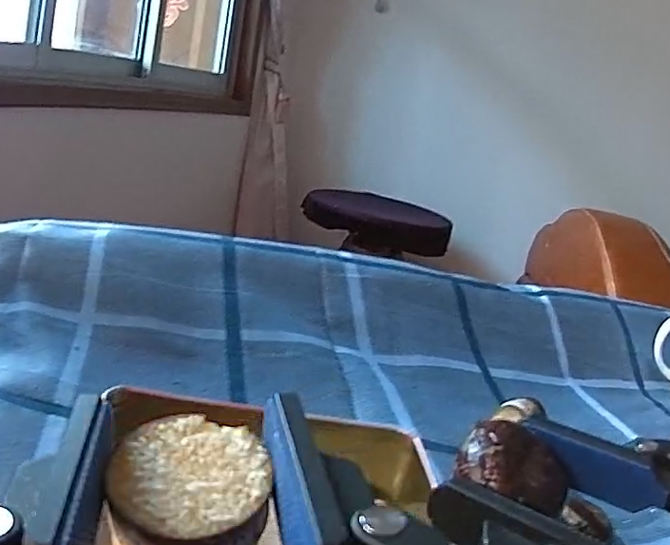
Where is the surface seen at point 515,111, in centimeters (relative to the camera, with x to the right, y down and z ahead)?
(83.6, -69.5, 245.8)

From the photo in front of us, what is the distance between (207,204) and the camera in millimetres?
2296

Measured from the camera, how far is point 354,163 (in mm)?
2695

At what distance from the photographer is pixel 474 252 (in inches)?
104.06

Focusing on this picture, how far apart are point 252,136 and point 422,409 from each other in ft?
7.344

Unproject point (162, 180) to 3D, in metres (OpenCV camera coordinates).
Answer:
(-0.592, -0.321, 1.930)

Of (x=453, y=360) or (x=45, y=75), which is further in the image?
(x=45, y=75)

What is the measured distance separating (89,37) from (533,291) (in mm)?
1509

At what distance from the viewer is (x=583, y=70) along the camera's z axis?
2.335 metres

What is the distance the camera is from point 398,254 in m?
2.274

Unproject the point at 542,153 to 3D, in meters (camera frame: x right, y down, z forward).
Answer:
(0.952, -0.513, 2.467)

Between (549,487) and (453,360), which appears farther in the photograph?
(453,360)

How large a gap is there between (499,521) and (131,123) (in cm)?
174.5

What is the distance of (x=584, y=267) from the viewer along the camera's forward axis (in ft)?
5.114

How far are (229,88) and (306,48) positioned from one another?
20.50 inches

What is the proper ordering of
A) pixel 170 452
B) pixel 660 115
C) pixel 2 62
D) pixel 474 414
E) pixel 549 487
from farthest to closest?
1. pixel 660 115
2. pixel 2 62
3. pixel 474 414
4. pixel 549 487
5. pixel 170 452

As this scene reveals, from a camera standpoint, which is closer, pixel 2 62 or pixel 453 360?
pixel 453 360

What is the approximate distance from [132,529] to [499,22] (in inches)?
105.84

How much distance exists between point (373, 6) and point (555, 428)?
2655mm

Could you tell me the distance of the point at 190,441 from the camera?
11.0cm

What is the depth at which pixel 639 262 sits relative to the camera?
1.401 meters

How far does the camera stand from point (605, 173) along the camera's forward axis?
240.7 cm

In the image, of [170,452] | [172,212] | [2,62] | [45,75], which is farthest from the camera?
[172,212]
